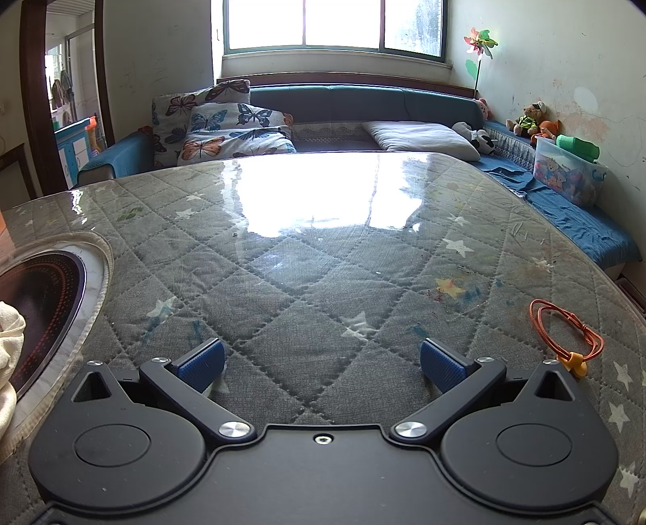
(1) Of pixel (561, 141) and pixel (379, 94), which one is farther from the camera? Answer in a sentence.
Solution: My answer is pixel (379, 94).
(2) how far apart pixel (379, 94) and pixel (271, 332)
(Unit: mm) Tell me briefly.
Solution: Just about 2026 millimeters.
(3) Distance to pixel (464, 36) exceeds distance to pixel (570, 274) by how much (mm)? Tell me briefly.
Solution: About 1722 millimeters further away.
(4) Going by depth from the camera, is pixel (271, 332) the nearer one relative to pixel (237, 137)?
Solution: Yes
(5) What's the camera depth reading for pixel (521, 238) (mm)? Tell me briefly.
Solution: 258 millimeters.
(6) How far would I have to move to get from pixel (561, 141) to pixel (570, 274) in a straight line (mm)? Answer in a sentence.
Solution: They're about 1551 millimeters apart.
